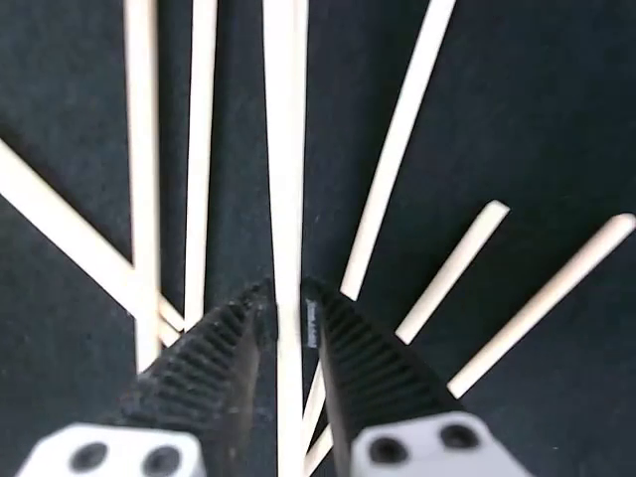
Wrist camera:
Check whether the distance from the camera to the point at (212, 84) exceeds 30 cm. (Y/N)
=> N
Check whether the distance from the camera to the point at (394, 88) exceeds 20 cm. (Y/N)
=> N
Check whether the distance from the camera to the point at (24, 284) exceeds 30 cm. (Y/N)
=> N
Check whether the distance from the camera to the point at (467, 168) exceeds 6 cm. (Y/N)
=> Y
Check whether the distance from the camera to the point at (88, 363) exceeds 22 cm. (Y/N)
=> N
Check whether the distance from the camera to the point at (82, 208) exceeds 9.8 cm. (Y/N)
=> Y
